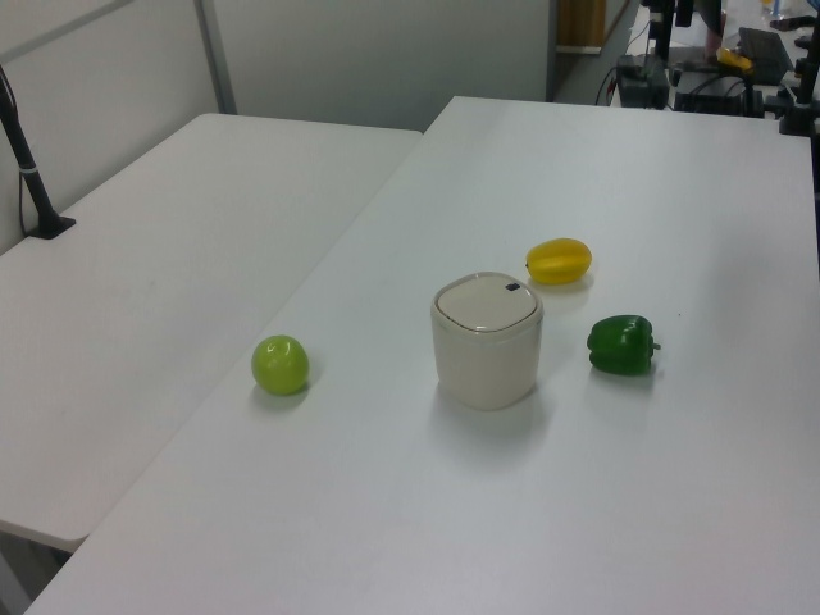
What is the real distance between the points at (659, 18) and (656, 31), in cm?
1.7
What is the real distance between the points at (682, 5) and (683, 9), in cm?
0.6
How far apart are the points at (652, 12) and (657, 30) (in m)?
0.025
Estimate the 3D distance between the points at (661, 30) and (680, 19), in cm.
9.4
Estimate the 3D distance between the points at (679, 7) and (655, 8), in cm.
11.7
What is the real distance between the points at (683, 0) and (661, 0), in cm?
11.3
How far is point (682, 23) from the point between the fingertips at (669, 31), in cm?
4.3
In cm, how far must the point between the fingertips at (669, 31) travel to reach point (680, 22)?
4.3
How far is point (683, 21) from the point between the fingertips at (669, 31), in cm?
4.4
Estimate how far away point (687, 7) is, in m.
1.119
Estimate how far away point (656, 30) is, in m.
1.061
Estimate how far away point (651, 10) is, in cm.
105.2
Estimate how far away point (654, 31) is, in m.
1.066
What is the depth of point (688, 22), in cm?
112.7
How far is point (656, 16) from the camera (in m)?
1.053
